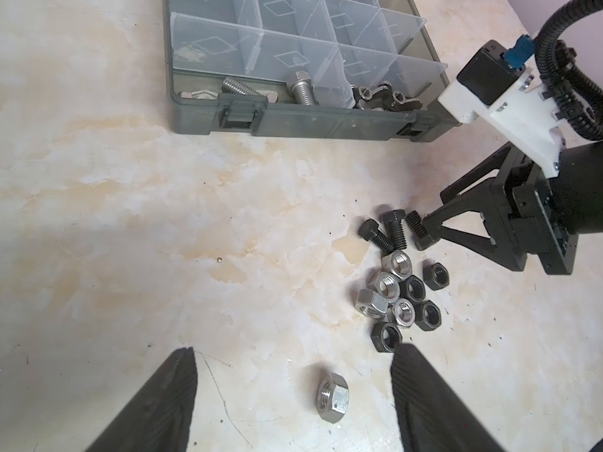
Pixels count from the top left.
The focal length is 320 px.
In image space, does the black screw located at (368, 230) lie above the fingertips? Yes.
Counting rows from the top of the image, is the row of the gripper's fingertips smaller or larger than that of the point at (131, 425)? The row number is smaller for the gripper's fingertips.
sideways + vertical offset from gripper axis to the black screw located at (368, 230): In gripper coordinates, pointing the fingers straight at the black screw located at (368, 230) calls for a shift of 2.8 inches right and 2.9 inches down.
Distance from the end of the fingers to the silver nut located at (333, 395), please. About 5.7 inches.
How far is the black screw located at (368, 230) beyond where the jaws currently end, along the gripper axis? Close to 6.8 inches.
